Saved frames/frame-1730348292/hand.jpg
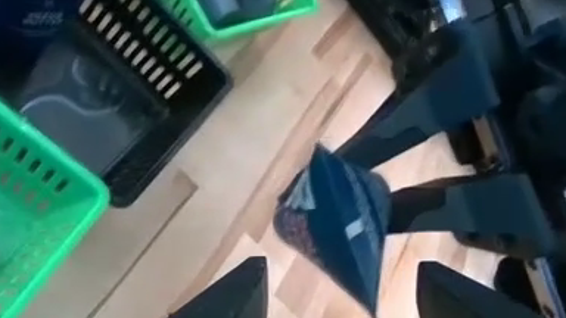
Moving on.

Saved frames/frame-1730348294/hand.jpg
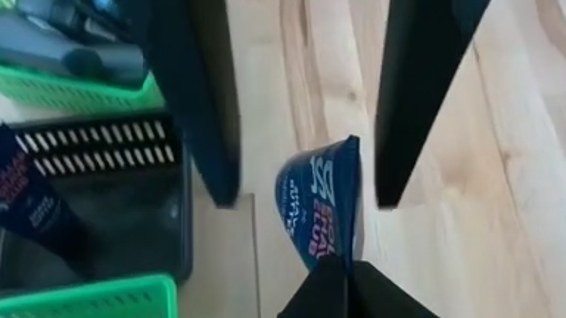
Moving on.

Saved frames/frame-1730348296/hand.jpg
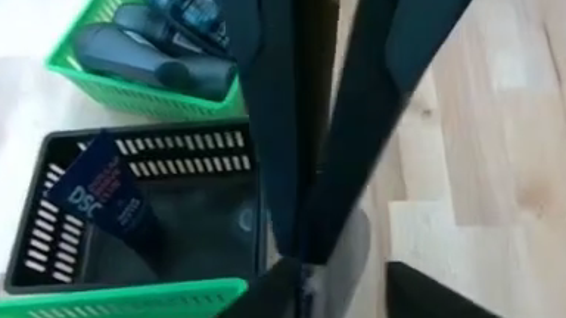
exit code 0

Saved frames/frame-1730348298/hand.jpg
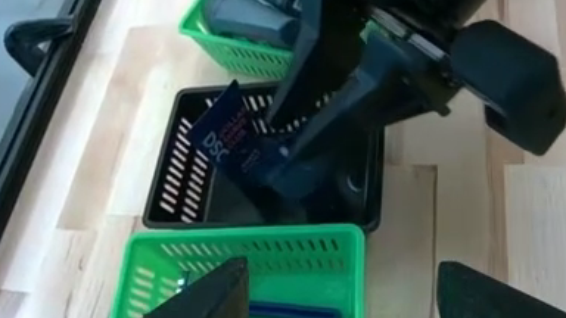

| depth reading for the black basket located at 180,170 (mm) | 352 |
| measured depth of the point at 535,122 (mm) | 184 |
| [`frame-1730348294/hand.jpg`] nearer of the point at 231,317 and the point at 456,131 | point at 231,317 |
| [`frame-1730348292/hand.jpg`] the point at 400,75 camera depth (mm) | 184 |
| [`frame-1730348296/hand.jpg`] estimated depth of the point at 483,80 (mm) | 373 |
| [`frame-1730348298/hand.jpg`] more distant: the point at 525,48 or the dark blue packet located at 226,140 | dark blue packet located at 226,140 |
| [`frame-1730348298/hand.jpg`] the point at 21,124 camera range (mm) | 460 |
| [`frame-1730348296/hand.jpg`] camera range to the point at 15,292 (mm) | 272 |
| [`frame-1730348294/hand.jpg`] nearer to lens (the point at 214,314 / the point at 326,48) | point at 214,314 |
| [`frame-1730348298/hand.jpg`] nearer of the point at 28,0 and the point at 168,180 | point at 168,180 |
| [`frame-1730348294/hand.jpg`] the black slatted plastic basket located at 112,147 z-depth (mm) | 322 |
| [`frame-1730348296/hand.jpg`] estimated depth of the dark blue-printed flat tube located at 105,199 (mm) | 279 |
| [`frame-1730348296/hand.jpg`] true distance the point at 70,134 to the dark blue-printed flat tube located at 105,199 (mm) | 75 |
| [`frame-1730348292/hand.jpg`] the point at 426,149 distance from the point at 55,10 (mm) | 381 |
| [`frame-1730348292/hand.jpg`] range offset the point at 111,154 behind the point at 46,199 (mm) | 53 |
